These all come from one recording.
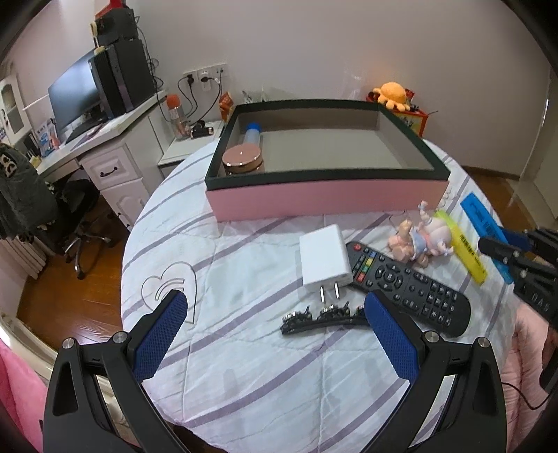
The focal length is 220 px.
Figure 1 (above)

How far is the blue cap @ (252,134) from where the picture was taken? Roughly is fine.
317 mm
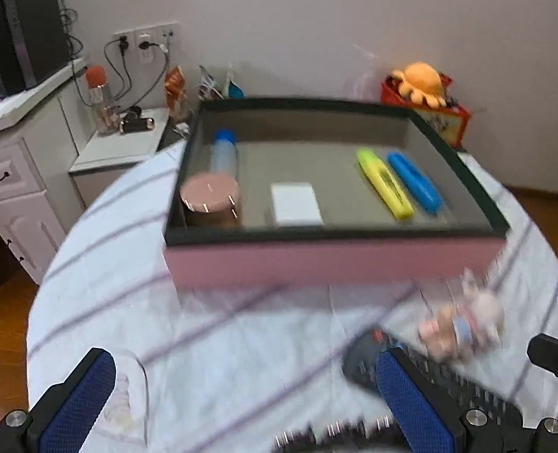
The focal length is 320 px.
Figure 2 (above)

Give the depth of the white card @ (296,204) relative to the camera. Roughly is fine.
267 mm
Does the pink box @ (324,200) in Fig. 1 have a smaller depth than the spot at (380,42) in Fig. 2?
yes
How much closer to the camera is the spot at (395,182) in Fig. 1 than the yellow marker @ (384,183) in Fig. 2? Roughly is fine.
115 mm
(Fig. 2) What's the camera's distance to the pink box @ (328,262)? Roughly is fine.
222 mm
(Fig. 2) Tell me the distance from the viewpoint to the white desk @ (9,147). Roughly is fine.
582 mm
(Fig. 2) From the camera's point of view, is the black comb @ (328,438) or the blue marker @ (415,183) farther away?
the blue marker
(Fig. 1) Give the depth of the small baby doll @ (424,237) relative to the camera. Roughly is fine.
178 mm
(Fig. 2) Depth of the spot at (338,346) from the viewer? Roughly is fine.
202 mm
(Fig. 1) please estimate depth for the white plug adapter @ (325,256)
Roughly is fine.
171 mm
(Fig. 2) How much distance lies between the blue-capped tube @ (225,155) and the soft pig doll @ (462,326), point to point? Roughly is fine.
267 mm
